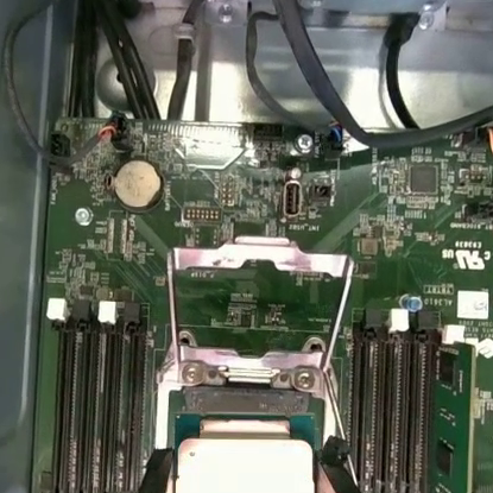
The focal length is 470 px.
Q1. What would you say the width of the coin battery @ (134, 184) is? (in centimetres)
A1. That'd be about 2.3 centimetres.

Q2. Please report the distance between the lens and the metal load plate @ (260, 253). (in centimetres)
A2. Roughly 15.3 centimetres from the viewpoint.

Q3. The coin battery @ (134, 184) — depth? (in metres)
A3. Around 0.201 metres.

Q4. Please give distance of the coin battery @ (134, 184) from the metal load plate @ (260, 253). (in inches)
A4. Around 3.0 inches, point to point.

